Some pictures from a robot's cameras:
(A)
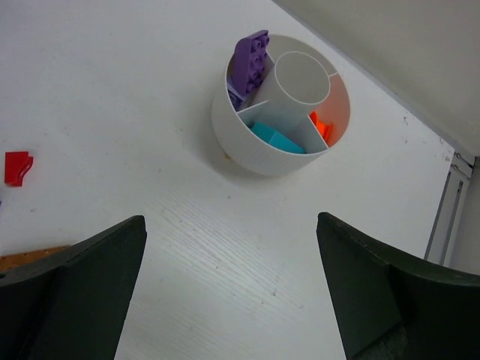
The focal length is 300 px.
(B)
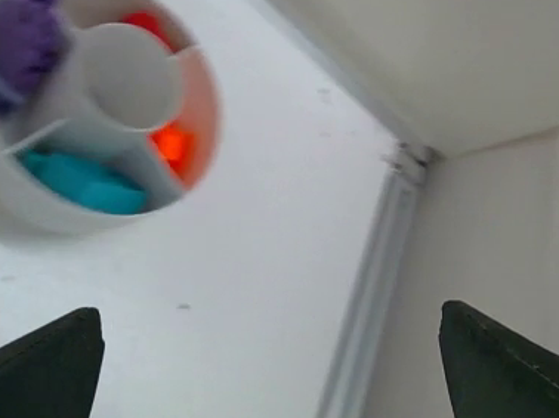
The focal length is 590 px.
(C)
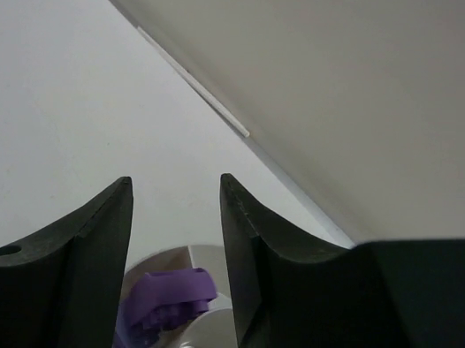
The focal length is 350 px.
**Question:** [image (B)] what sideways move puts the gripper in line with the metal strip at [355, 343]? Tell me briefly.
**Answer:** About 69 millimeters to the right, I think.

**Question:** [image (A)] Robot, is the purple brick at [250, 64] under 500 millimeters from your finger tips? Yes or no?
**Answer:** Yes

